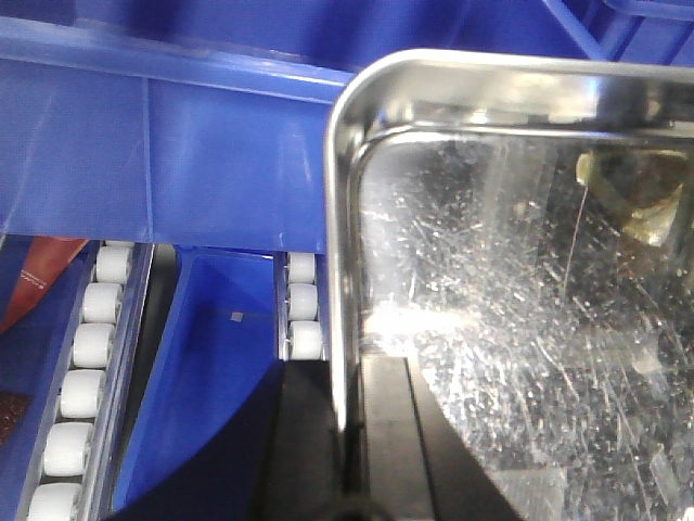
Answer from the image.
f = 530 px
The spot at (441, 121): more than 14 centimetres from the lens or not?
a. Yes
b. No
Answer:
a
If you stretched a string from the spot at (248, 160) straight to the silver tray at (509, 325), how long would it be?
a. 23 centimetres
b. 39 centimetres
Answer:
a
is the silver tray at (509, 325) further away than 11 centimetres from cam
a. No
b. Yes
Answer:
b
